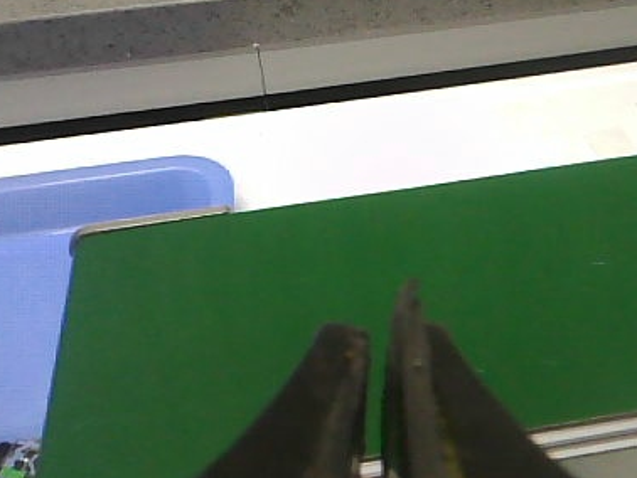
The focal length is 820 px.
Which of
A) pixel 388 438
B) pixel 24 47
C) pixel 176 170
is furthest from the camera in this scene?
pixel 24 47

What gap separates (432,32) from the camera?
0.57 m

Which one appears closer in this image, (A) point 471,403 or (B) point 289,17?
(A) point 471,403

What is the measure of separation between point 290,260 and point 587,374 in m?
0.14

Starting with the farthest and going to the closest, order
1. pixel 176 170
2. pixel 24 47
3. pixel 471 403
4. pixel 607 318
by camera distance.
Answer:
pixel 24 47, pixel 176 170, pixel 607 318, pixel 471 403

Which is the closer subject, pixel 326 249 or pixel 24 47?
pixel 326 249

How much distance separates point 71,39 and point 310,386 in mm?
499

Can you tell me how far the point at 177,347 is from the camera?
0.37 meters

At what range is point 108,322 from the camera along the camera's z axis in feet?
1.26

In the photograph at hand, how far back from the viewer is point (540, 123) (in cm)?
55.6

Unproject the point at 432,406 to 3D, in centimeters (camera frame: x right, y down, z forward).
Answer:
(1.2, 1.8, 9.0)

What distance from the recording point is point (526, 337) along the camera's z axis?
0.35 meters

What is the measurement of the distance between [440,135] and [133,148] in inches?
8.35

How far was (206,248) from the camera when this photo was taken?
1.338 feet

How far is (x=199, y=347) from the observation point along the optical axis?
36.7 centimetres

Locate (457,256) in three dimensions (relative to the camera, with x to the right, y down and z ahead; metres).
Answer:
(0.066, 0.008, 0.387)

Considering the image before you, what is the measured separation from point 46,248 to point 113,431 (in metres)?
0.20

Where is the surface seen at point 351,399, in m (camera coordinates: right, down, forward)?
(0.004, 0.018, 0.096)

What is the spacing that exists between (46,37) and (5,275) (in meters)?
0.16

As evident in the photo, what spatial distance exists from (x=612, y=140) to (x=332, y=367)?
1.579 feet

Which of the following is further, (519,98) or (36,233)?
(519,98)

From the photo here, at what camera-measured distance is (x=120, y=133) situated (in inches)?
23.47

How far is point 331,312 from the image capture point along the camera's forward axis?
37.3 centimetres
